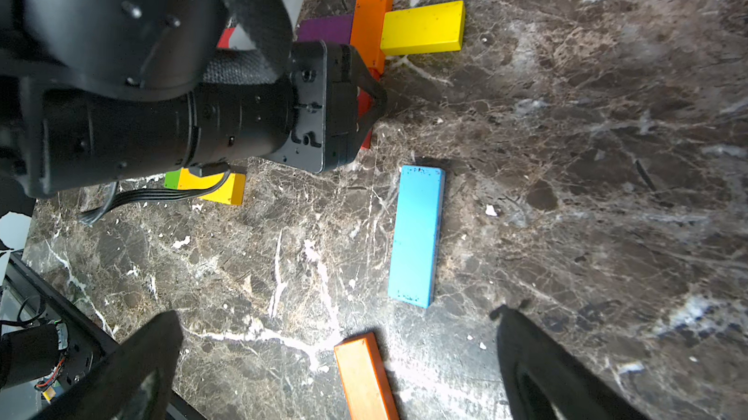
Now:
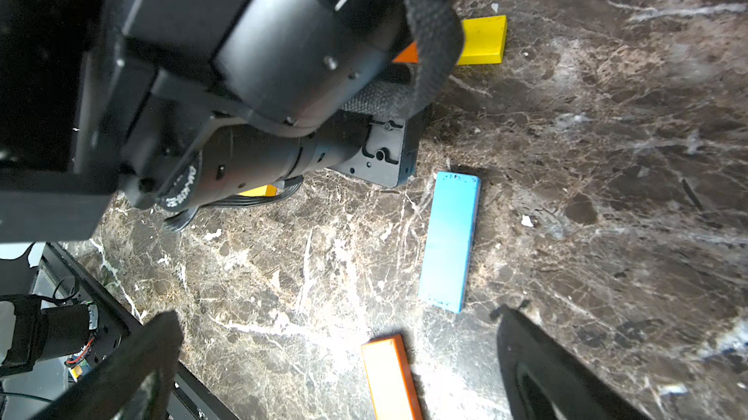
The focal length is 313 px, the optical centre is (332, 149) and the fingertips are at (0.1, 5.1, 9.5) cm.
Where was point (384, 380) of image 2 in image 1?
[357, 379]
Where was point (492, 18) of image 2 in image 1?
[449, 3]
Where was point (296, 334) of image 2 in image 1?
[271, 339]
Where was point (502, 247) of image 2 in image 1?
[468, 238]
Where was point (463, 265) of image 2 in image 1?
[431, 259]
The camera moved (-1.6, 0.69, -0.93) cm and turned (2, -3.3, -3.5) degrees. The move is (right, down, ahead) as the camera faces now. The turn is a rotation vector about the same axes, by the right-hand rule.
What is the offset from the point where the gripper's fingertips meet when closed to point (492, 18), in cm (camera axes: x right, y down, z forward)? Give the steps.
Same point in image 1: (449, 3)
Lens distortion: small
With the camera's turn undone = (449, 3) rotated by (-2, 3.3, 3.5) degrees = (477, 21)
Shift in x = 477 - 492 = -15 px
Pixels from centre = 477 - 332 = 145 px
Depth = (focal length * move right - pixels from centre * move ahead) / shift = (313 * (-1.6) - 145 * (-0.93)) / (-15) = (-500.8 - (-134.85)) / (-15) = -365.95 / (-15) = 24.4 cm
Right of the camera ~ 12.5 cm
Down from the camera ~ -9.6 cm
Offset = (right, down, depth) - fingertips = (12.5, -9.6, 24.4) - (0.1, 5.1, 9.5) = (12.4, -14.7, 14.9) cm
Between the fingers? no
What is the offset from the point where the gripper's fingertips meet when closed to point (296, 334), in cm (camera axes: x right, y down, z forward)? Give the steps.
Same point in image 1: (271, 339)
Lens distortion: small
With the camera's turn undone = (271, 339) rotated by (-2, 3.3, 3.5) degrees = (276, 349)
Shift in x = 276 - 296 = -20 px
Pixels from centre = 276 - 332 = -56 px
Depth = (focal length * move right - pixels from centre * move ahead) / shift = (313 * (-1.6) - (-56) * (-0.93)) / (-20) = (-500.8 - 52.08) / (-20) = -552.88 / (-20) = 27.6 cm
Right of the camera ~ -3.1 cm
Down from the camera ~ 15.3 cm
Offset = (right, down, depth) - fingertips = (-3.1, 15.3, 27.6) - (0.1, 5.1, 9.5) = (-3.2, 10.2, 18.1) cm
Between the fingers? no
